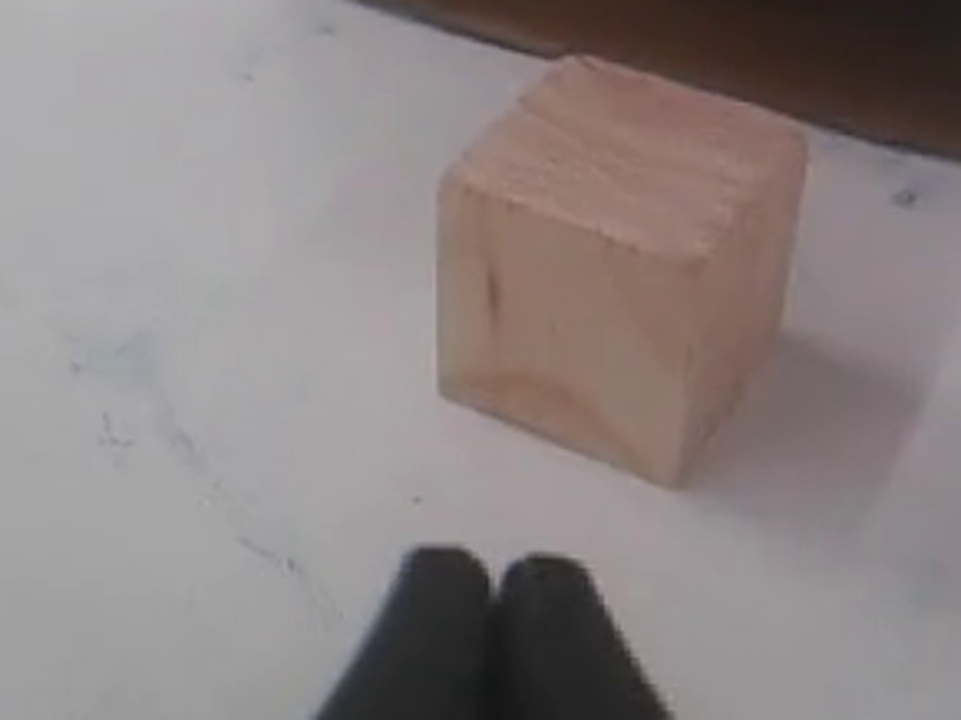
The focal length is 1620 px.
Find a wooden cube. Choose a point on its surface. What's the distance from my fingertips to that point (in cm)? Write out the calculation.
Where the fingertips would meet: at (487, 678), depth ≈ 12.0 cm
Wooden cube: at (619, 222), depth ≈ 32.1 cm
Forward = object depth − fingertip depth = 32.1 − 12.0 = 20.1 cm
Right of the fingertips ≈ 2.5 cm
Down from the fingertips ≈ -3.6 cm
Straight-line distance = √(forward² + right² + down²) = √(20.1² + 2.5² + (-3.6)²) = 20.6 cm
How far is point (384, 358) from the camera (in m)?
0.38
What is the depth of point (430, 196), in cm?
42.9
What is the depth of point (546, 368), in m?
0.34
